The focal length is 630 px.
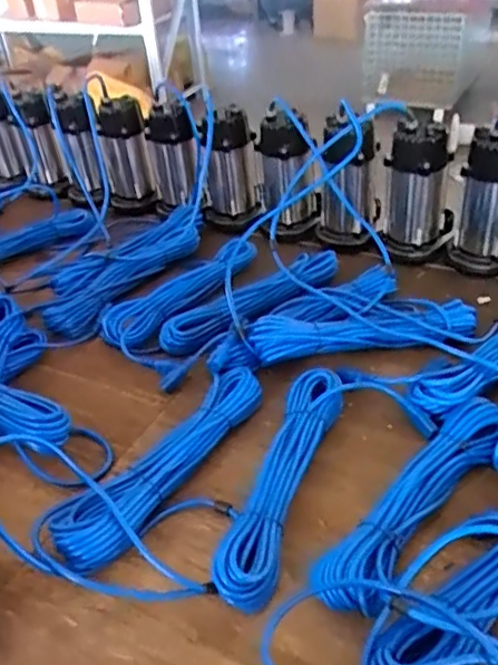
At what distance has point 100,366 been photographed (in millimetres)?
1041

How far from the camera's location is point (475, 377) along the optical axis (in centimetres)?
86.0

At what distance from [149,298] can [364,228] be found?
1.503 ft

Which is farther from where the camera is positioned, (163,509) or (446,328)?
(446,328)

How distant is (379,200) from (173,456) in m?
0.75

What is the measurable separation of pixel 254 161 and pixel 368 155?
0.24 meters

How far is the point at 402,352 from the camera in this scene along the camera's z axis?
964 mm

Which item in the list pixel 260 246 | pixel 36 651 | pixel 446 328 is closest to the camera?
pixel 36 651

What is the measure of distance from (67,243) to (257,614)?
895mm

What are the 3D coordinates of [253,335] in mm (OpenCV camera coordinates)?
(7, 4, 935)

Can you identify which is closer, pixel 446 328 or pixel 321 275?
pixel 446 328

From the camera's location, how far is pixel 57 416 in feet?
2.65

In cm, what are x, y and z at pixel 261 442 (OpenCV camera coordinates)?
(1.6, 14.8, 85.0)

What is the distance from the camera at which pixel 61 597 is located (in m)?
0.67

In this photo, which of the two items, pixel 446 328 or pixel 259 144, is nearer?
pixel 446 328

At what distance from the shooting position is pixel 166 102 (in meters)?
1.33

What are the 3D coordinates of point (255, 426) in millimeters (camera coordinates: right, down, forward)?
(9, 129, 868)

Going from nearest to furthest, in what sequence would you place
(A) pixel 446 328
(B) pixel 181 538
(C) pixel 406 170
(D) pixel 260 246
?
(B) pixel 181 538 → (A) pixel 446 328 → (C) pixel 406 170 → (D) pixel 260 246

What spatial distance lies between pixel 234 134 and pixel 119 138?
286mm

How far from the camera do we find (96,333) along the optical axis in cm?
105.9

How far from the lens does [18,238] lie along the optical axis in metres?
1.30

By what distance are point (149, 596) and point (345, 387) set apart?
377 mm

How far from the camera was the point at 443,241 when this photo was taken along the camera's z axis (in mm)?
1201
